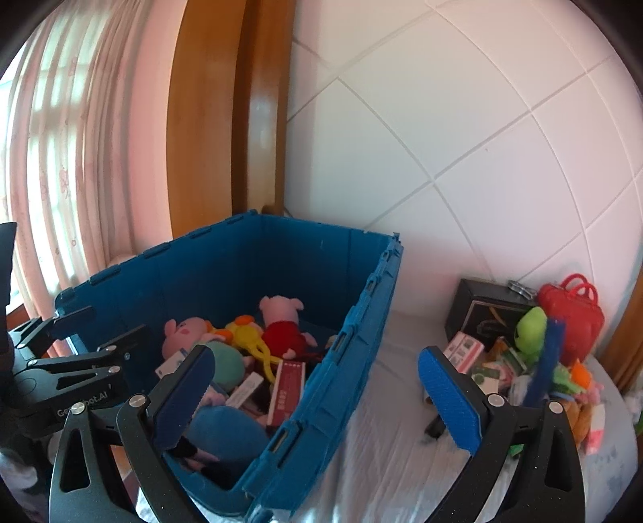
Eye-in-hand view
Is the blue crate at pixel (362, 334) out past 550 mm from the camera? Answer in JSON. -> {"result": false}
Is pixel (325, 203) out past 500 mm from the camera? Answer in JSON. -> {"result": true}
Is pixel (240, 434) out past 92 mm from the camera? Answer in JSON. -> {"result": true}
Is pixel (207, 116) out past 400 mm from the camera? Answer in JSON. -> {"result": true}
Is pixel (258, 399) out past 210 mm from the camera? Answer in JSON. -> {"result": true}
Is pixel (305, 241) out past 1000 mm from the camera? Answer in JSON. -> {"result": false}
